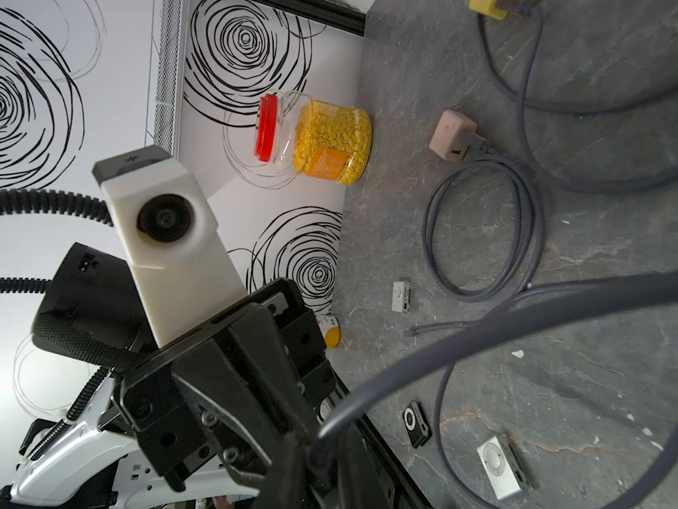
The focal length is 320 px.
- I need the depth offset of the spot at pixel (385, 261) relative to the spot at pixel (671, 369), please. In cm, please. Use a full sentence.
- Behind the spot at pixel (671, 369), at a greater camera distance, sits the spot at pixel (385, 261), by 32.2 cm.
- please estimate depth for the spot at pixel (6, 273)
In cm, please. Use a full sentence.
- Measured from the camera, the spot at pixel (6, 273) is 56.8 cm away.
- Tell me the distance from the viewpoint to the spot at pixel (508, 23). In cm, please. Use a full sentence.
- The distance between the camera and the spot at pixel (508, 23) comes out to 32.6 cm.
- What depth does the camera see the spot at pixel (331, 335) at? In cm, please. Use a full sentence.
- Relative to the camera, the spot at pixel (331, 335) sits at a depth of 64.5 cm.
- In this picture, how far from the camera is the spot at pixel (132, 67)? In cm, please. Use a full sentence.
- Seen from the camera, the spot at pixel (132, 67) lies at a depth of 61.9 cm.
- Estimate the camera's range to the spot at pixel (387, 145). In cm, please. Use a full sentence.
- From the look of it, the spot at pixel (387, 145) is 54.1 cm from the camera.
